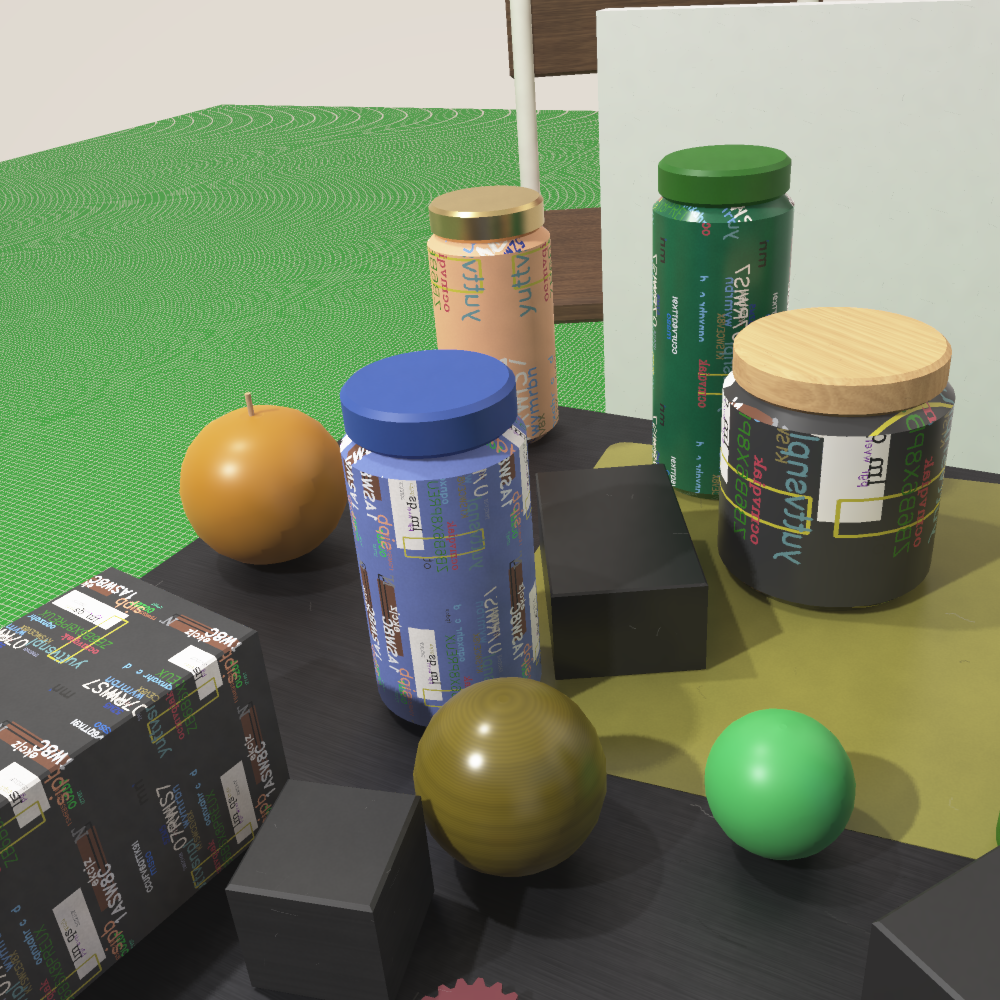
1. Along the viewing direction, how far away is the cube at pixel (333, 892) (cm)?
26.6 centimetres.
2. Which sits further from the lens, the ball at pixel (780, 784) or the block at pixel (619, 574)?
The block.
3. Quick check: how far is point (958, 222) from the block at pixel (619, 574) (cm)?
50.7 centimetres.
4. Are the camera and point (958, 222) separated by more than 180 centimetres? Return a boolean.
False
5. How far back from the jar at pixel (441, 525) is point (811, 318) along the optical axis (cm)?
9.9 centimetres.
6. In this picture, how far from the camera is point (105, 750) (cm)?
27.8 centimetres.
7. Which is the closer of the two, point (90, 440) or point (991, 905)?
Point (991, 905).
8. What is the depth value of point (839, 331) (cm)?
41.3 centimetres.
